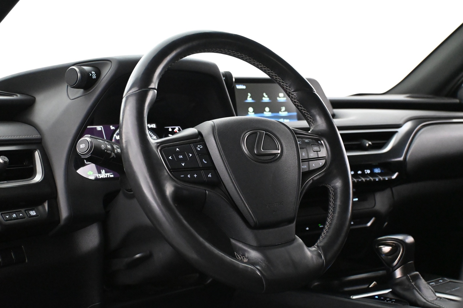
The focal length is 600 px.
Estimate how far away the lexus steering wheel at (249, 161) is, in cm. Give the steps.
Edge pixels: (238, 34), (238, 288)
Real size ≈ 33.9 cm
Apparent size = 288 - 34 = 254 px
Distance = focal length · real size / apparent size = 600 · 33.9 / 254 = 80.1 cm
